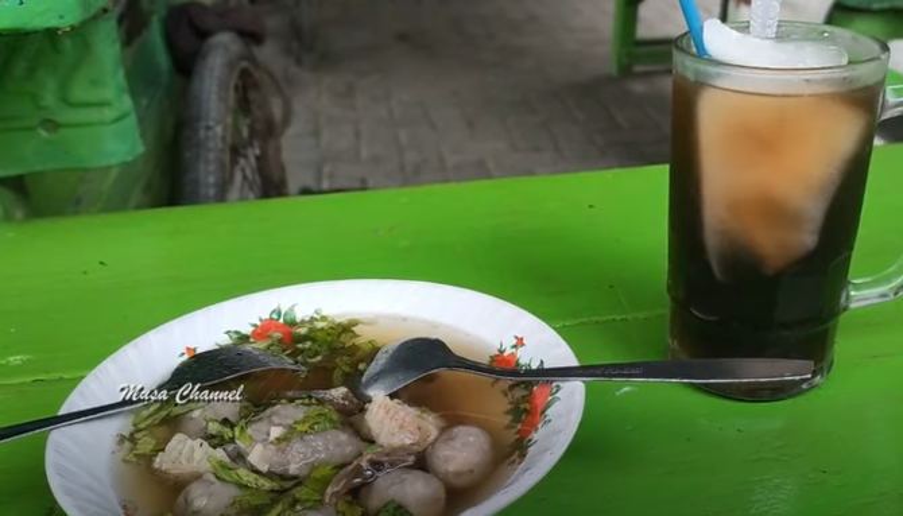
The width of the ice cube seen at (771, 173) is 0.056 m.
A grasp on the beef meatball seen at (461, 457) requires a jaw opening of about 0.026 m.
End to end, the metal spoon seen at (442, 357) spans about 0.184 m.
